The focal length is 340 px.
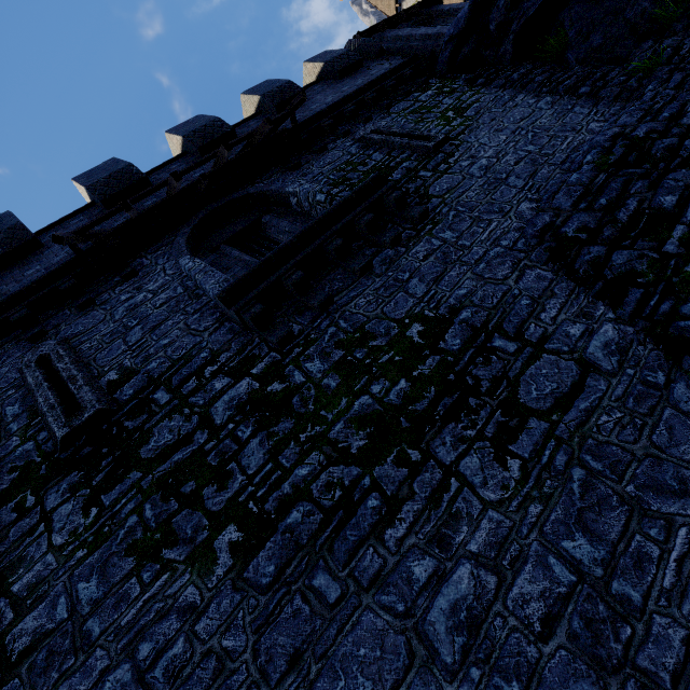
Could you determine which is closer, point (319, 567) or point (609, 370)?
point (319, 567)

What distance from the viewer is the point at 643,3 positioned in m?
8.91

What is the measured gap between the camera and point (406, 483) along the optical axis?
12.3 ft

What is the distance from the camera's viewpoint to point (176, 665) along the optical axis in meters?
3.14

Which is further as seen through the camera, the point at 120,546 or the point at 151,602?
the point at 120,546

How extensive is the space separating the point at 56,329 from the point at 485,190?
8922 mm

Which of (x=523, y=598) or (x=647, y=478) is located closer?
(x=523, y=598)

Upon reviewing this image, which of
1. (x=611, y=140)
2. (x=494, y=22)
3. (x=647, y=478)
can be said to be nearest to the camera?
(x=647, y=478)

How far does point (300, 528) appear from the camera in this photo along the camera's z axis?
3660 millimetres

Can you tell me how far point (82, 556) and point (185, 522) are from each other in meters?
1.23

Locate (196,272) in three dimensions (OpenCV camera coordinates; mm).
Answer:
(-2885, -1416, 6715)

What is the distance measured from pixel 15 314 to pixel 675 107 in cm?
1335

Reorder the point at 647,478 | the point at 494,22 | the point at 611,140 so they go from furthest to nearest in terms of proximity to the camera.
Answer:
the point at 494,22, the point at 611,140, the point at 647,478

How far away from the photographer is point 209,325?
235 inches

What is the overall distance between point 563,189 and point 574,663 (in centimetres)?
660

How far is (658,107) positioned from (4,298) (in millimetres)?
13518

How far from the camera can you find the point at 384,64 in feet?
40.6

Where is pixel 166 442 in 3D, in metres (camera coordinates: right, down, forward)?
(-2.40, 1.31, 4.65)

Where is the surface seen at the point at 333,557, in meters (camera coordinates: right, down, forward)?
(-0.11, 2.12, 3.44)

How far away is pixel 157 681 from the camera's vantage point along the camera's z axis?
309 cm

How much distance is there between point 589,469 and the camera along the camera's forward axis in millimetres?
3492

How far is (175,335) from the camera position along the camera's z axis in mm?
5969

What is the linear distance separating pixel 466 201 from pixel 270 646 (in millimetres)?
7359
